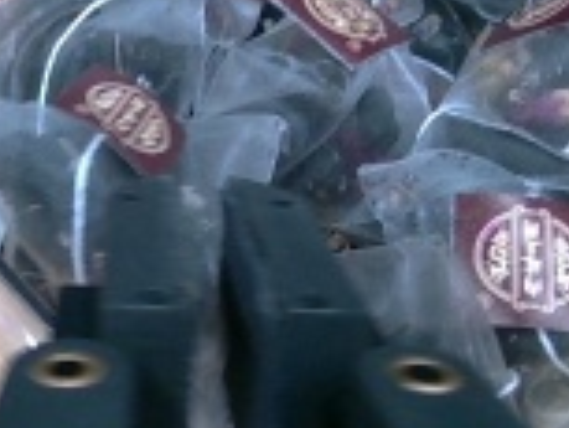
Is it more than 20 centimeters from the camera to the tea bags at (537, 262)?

No

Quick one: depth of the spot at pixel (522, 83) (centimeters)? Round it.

14 centimeters

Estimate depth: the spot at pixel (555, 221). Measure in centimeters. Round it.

12 centimeters

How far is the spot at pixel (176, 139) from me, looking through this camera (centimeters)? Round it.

13 centimeters

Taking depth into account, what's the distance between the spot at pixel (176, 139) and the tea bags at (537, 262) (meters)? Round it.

0.05 meters

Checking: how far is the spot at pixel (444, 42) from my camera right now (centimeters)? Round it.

17 centimeters

